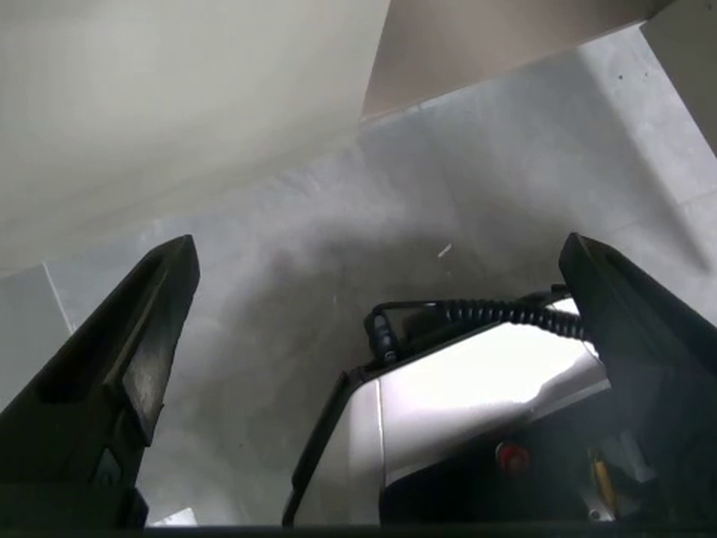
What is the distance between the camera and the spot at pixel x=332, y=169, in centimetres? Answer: The camera is 65.2 cm from the spot at pixel x=332, y=169.
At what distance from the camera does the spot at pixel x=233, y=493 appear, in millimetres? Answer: Around 658 mm.
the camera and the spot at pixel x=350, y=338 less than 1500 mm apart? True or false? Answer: True
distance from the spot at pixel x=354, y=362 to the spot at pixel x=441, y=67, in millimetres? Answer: Straight line: 381 mm.
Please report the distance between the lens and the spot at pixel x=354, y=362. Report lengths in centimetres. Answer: It's about 66.4 cm away.
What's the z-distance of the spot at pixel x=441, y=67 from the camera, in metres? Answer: About 0.527 m.
